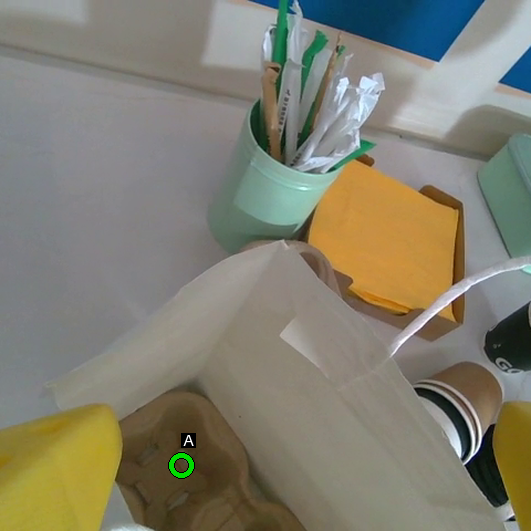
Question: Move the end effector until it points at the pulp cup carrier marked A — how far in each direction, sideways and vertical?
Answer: left: 10.2 cm, down: 23.7 cm

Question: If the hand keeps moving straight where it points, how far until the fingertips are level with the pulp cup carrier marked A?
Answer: 18.5 cm

